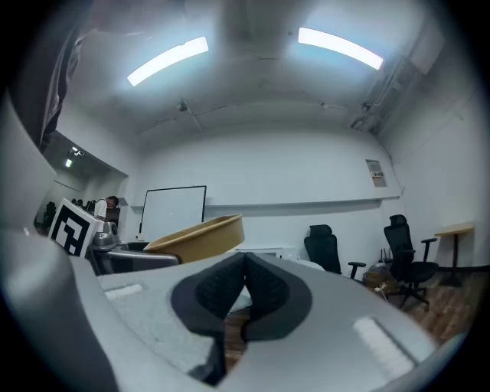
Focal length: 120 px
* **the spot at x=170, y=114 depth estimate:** 1.72 metres
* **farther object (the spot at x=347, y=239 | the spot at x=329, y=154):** the spot at x=329, y=154
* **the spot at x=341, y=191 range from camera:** 1.42 metres
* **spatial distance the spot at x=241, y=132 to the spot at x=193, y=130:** 1.05 metres
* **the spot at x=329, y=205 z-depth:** 1.51 metres
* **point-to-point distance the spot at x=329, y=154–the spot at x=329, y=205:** 0.85 metres
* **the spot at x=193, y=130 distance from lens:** 2.14 metres
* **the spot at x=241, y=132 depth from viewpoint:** 1.95 metres
